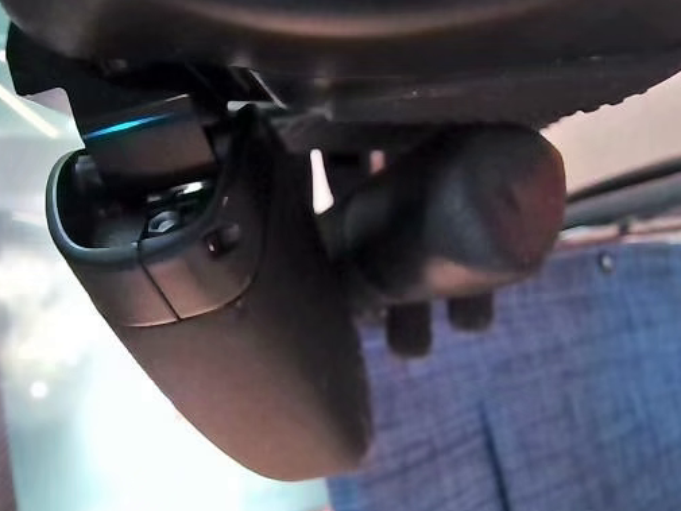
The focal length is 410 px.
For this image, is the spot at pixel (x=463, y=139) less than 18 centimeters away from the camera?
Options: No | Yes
Yes

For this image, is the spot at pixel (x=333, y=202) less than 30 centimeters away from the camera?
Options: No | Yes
Yes

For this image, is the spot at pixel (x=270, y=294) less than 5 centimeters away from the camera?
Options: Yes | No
No

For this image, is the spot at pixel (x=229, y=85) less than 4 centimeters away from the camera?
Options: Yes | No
No

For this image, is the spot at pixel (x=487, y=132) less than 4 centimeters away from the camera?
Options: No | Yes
No

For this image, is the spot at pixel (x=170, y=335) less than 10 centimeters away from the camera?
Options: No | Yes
Yes

